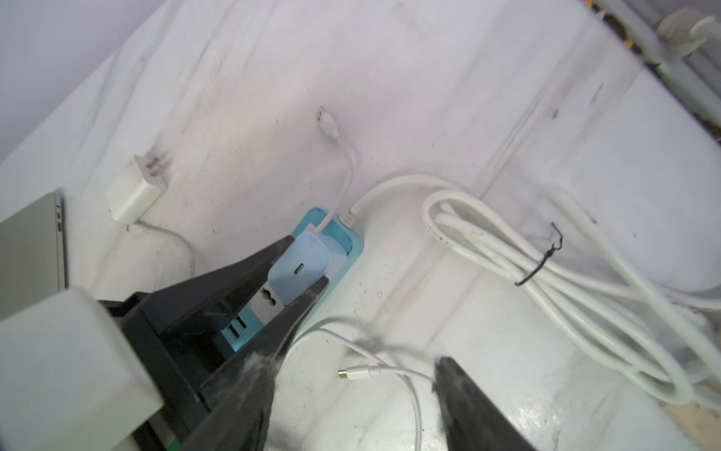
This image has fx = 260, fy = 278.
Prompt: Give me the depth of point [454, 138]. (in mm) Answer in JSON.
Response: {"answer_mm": 219}

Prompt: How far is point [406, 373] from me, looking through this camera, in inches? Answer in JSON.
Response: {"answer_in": 8.1}

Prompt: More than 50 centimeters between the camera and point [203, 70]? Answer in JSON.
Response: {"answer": false}

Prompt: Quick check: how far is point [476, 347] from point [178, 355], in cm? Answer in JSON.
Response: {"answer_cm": 18.9}

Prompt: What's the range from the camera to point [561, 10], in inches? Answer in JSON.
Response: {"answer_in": 8.2}

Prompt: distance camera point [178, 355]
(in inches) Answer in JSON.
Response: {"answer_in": 5.0}

